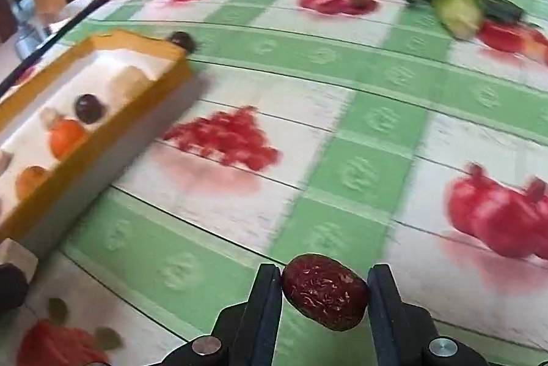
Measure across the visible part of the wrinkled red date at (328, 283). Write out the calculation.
True size ≈ 2.2 cm
Edge pixels: (309, 319), (340, 262)
Size in pixels = √((340 − 309)² + (319 − 262)²) = 65 px
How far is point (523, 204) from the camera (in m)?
0.20
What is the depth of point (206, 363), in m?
0.07
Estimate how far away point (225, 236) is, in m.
0.21
